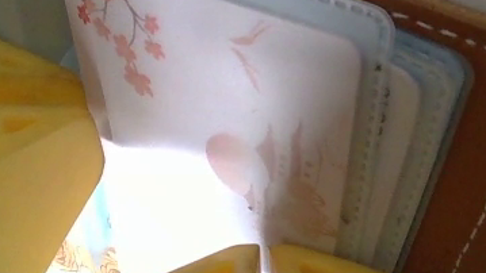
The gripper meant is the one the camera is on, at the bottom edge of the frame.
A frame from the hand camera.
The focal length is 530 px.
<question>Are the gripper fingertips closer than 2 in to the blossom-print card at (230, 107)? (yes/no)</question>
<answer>yes</answer>
